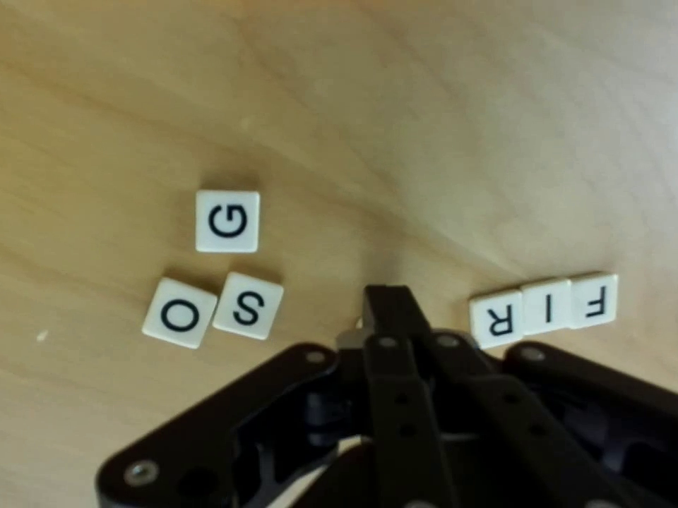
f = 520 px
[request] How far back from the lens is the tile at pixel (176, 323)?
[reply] 0.160 meters
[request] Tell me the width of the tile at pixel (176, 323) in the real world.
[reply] 0.018 meters
